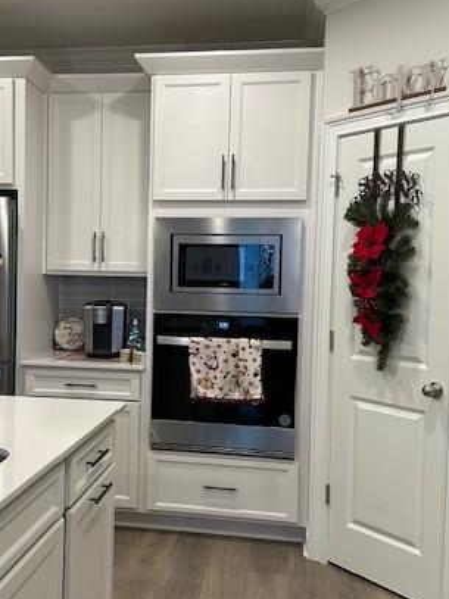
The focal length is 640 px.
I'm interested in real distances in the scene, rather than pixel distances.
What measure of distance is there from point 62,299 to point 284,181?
5.37ft

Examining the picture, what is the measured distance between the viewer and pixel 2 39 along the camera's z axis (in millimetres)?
3761

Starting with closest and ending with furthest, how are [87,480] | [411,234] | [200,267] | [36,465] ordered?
[36,465]
[87,480]
[411,234]
[200,267]

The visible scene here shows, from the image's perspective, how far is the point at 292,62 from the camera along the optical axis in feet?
10.6

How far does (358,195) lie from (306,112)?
1.83 ft

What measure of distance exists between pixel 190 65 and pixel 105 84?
1.88 ft

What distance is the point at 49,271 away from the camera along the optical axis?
3.66 m

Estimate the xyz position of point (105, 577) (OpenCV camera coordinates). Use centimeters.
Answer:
(-40, 94, 215)

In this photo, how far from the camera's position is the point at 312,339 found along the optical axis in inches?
127

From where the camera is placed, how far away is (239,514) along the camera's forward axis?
3.33 meters

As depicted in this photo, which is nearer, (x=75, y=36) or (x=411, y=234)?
(x=411, y=234)

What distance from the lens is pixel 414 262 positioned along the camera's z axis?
9.21 ft

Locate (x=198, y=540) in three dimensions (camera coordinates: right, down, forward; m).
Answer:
(-0.14, 1.25, 3.34)

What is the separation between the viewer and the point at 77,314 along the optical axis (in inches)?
158

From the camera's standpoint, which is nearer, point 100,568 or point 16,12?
point 100,568

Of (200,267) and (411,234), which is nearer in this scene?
(411,234)

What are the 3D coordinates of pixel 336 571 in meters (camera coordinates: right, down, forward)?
(0.52, 1.28, 3.07)

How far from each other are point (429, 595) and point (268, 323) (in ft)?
4.53

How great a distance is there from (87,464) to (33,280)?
183 cm

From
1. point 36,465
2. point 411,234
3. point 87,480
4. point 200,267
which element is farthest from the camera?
point 200,267

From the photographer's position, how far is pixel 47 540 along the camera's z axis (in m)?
1.61

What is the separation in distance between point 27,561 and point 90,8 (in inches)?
111

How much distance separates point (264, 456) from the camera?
3.30m
